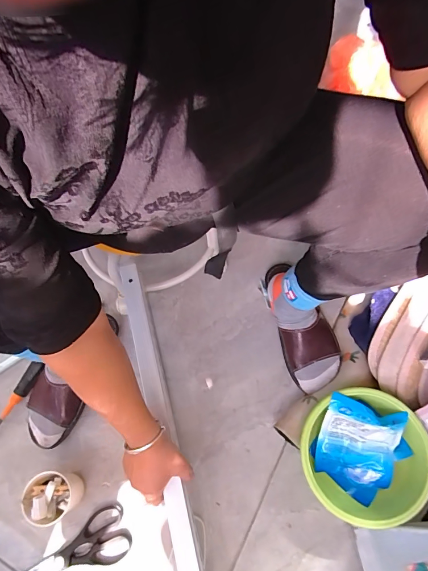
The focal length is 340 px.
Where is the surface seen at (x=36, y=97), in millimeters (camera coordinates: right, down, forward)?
(-91, -95, 182)

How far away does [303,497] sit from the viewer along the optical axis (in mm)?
547

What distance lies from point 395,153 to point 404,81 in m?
0.05

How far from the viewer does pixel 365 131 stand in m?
0.32

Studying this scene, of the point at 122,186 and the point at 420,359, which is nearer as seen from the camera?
the point at 122,186

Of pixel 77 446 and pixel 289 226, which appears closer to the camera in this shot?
pixel 289 226

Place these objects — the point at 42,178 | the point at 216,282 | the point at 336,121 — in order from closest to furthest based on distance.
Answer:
the point at 42,178
the point at 336,121
the point at 216,282

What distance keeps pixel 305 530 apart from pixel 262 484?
9.2 cm

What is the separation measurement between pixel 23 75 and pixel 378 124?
279 millimetres

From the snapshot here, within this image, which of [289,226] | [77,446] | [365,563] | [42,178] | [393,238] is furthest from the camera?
[77,446]

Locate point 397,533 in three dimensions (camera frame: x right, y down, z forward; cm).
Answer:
(28.0, 37.8, 50.2)

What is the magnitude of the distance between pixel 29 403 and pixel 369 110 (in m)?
0.66

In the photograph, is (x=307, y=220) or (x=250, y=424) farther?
(x=250, y=424)

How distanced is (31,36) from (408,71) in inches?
9.77

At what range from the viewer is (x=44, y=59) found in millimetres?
181

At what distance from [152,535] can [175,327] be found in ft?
1.18

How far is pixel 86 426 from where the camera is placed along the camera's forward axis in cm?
61.0

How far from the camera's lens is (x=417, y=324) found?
0.56 m

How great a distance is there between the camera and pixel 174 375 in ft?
2.12

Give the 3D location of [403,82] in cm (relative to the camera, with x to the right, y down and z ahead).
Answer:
(14.4, -15.3, 27.5)

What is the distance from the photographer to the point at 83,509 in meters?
0.55

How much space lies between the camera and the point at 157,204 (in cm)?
28.4

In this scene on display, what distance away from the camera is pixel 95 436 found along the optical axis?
0.60 meters
